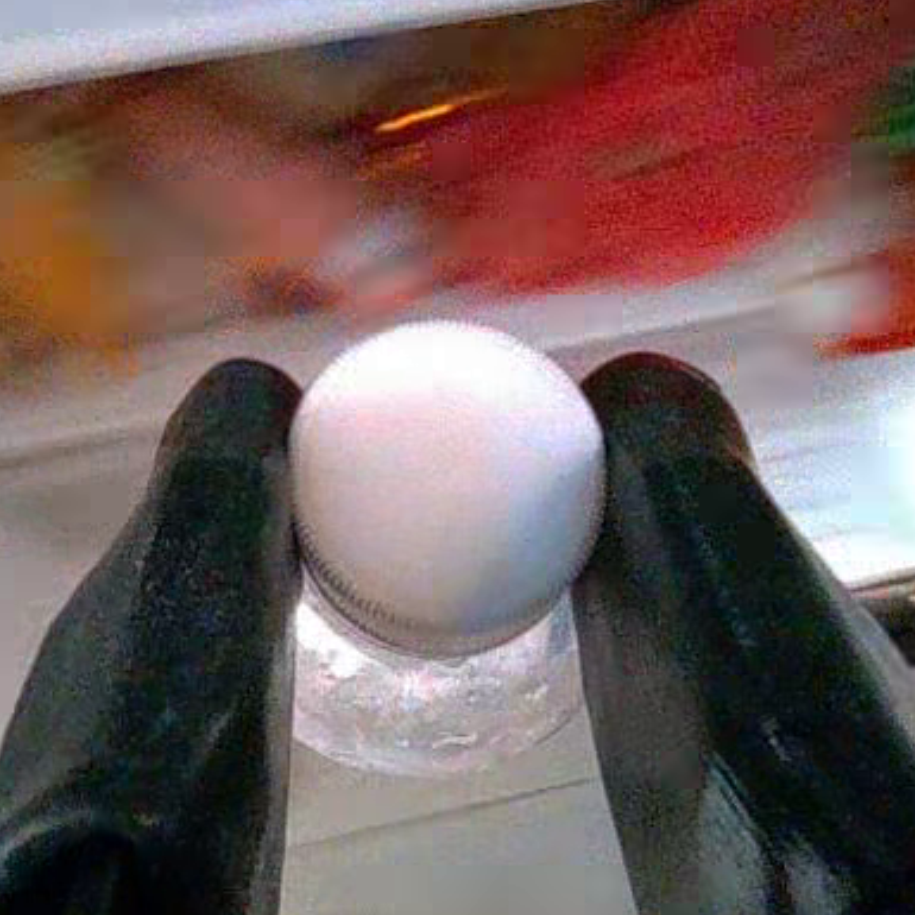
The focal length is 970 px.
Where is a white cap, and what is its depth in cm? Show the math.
Location: (447, 447)
Endpoints: (439, 321), (459, 654)
Apparent span = √((459 - 439)² + (654 - 321)²) = 334 px
True span ≈ 2.9 cm
Distance from the camera = focal length · true span / apparent span = 970 · 2.9 / 334 = 8.4 cm
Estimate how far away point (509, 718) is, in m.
0.103
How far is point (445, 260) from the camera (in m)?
0.380
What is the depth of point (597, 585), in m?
0.083
